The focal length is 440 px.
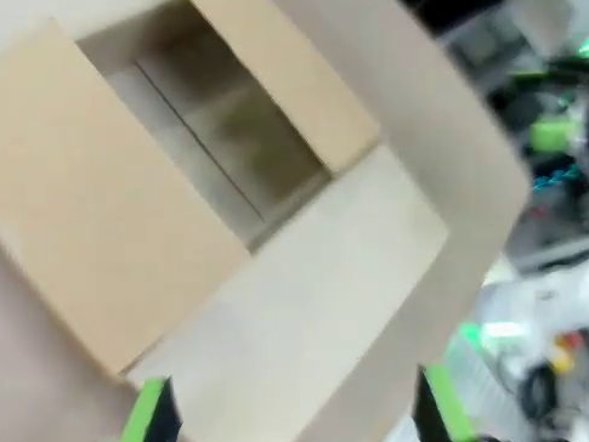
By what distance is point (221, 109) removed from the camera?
489 mm

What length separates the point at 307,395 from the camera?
33.8 cm

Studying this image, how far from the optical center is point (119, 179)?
0.273 m

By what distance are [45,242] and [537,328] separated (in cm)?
77.6

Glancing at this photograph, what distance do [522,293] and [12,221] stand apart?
774mm

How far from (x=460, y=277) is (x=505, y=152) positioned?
32.6 centimetres

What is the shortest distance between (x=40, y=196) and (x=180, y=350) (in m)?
0.146

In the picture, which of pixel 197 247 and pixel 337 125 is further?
pixel 337 125

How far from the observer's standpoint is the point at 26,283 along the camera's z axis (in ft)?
1.102

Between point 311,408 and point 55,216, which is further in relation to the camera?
point 311,408

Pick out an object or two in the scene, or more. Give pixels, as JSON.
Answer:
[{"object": "box", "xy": [173, 162]}]

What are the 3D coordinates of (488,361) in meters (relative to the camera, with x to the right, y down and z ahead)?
(0.390, 0.270, 0.786)

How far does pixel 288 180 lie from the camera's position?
1.651ft

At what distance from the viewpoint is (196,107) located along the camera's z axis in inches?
18.63

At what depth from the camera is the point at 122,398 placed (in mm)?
350

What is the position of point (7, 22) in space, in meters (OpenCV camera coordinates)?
(-0.238, -0.174, 0.291)

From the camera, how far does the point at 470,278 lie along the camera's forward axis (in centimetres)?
62.8

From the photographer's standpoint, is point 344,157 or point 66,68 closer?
point 66,68
